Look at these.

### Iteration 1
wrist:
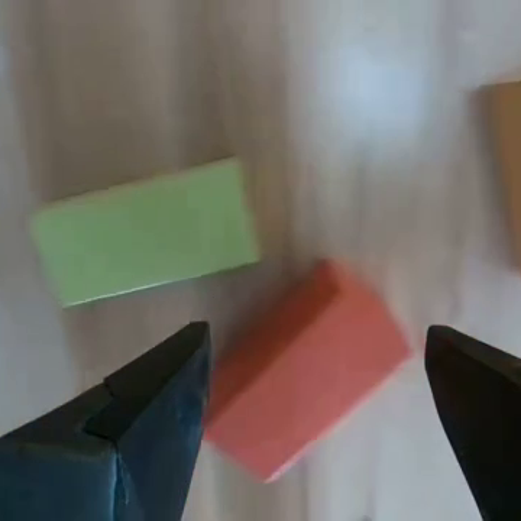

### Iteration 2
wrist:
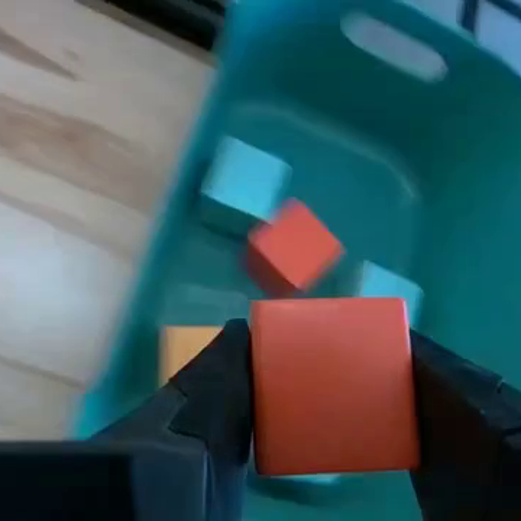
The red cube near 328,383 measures 29 millimeters across.
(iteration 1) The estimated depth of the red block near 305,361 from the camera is 128 millimeters.
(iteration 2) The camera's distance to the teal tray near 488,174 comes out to 221 millimeters.
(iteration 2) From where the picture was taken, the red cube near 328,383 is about 85 millimeters away.
